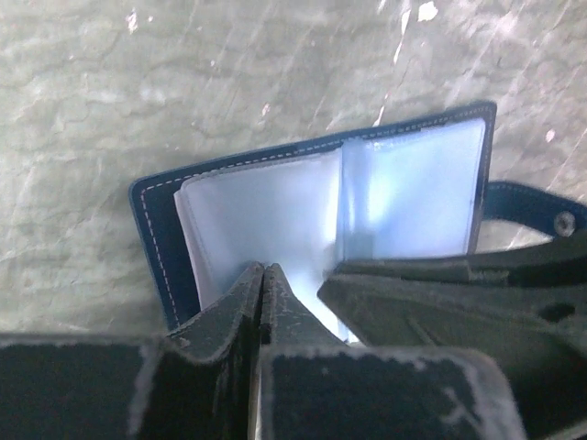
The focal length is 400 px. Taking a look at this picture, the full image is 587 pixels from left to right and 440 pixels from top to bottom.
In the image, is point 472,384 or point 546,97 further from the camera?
point 546,97

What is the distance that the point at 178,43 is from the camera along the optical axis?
0.11 m

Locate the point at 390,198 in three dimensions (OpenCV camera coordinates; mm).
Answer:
(41, -9, 168)

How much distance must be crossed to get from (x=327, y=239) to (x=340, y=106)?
0.05 meters

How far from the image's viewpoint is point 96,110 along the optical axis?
109 mm

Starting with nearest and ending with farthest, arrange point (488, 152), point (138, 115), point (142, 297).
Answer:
point (138, 115), point (142, 297), point (488, 152)

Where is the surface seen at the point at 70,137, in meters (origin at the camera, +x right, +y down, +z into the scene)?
(-0.063, -0.023, 0.109)

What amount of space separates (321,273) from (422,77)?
89mm

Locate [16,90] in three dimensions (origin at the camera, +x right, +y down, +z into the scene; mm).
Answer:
(-71, -34, 99)

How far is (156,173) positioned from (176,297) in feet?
0.15

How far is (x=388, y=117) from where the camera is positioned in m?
0.16

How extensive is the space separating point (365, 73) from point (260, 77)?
4.2 centimetres

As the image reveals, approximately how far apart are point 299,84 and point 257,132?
0.071 ft

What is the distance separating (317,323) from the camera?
89 millimetres

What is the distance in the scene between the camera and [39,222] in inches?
4.44

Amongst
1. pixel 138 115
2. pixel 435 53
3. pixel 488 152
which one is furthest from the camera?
pixel 488 152

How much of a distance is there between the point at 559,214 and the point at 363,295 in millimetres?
113

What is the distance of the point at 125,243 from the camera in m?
0.13

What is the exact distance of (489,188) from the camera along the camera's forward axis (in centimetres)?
20.1

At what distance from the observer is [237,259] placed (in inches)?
5.80

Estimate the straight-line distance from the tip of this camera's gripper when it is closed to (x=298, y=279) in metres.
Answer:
0.02

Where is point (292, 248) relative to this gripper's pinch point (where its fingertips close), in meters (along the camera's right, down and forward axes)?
(0.010, -0.007, 0.007)

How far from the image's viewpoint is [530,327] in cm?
11.0

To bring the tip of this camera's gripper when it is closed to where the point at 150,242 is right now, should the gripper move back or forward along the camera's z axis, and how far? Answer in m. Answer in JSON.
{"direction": "back", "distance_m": 0.019}

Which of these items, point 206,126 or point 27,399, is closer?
point 27,399

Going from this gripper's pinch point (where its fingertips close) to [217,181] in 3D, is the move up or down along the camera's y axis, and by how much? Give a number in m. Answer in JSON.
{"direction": "up", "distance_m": 0.032}

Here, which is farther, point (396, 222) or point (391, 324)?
point (396, 222)
